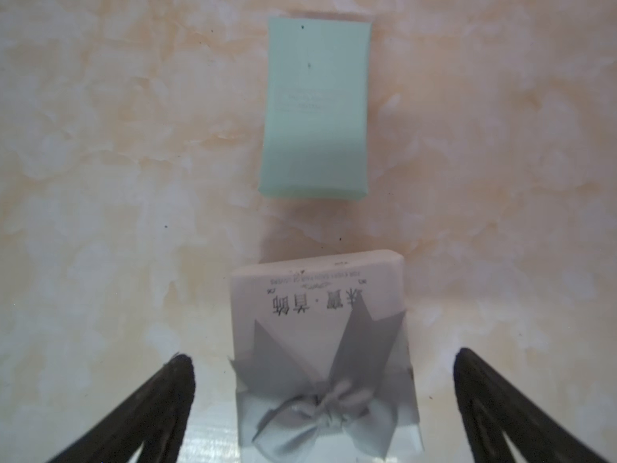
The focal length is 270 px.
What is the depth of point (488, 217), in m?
0.151
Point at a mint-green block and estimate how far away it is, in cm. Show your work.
Position in the image: (315, 110)
Opposite edges: (266, 106), (366, 110)
Apparent size = sqrt((366 - 266)^2 + (110 - 106)^2) = 100 px
Actual size: about 4.7 cm
Distance from the camera = focal length * actual size / apparent size = 270 * 4.7 / 100 = 12.7 cm
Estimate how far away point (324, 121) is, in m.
0.123
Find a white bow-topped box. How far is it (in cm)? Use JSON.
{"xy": [315, 292], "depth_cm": 10.8}
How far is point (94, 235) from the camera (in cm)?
14.5
